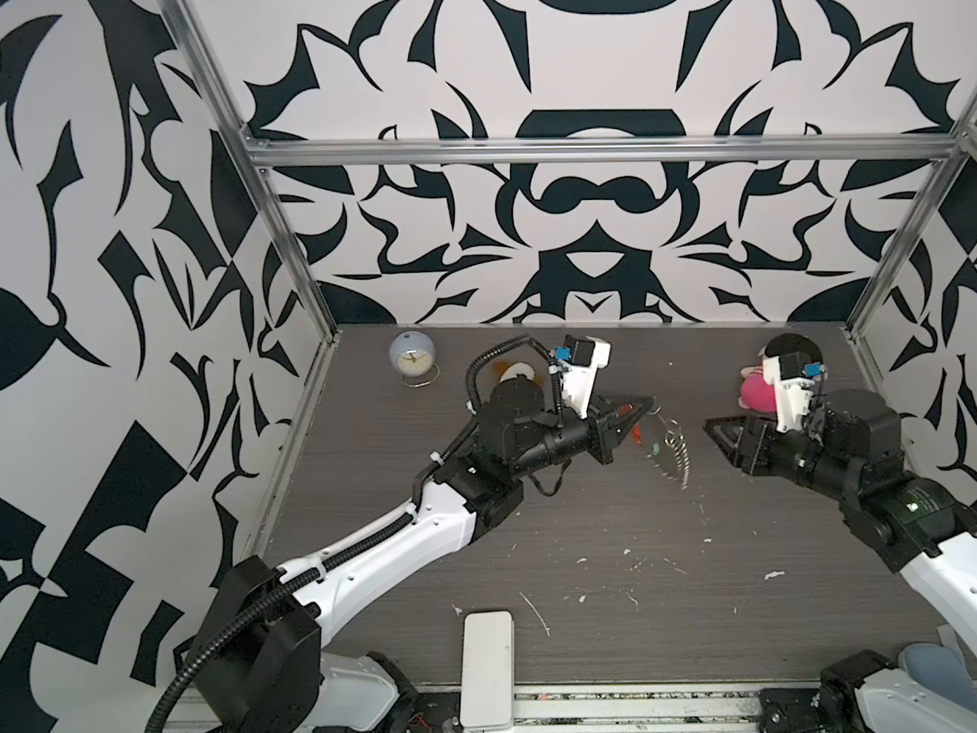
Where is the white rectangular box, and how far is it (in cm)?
(488, 636), 78.1 cm
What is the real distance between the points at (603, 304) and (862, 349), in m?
0.604
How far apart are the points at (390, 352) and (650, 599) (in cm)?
66.5
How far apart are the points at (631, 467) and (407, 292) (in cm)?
66.0
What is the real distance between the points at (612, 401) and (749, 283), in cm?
68.9
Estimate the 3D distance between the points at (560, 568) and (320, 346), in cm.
77.5
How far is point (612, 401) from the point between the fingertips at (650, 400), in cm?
7.0
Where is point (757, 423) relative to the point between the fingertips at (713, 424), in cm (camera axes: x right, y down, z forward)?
2.4, -0.8, -10.1
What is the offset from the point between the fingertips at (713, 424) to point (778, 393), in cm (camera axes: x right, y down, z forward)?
5.6, -4.2, -7.9
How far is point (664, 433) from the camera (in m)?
0.721
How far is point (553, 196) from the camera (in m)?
1.046
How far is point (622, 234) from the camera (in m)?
1.119
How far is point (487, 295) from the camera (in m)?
1.227
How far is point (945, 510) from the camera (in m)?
0.510
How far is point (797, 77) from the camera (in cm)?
88.7
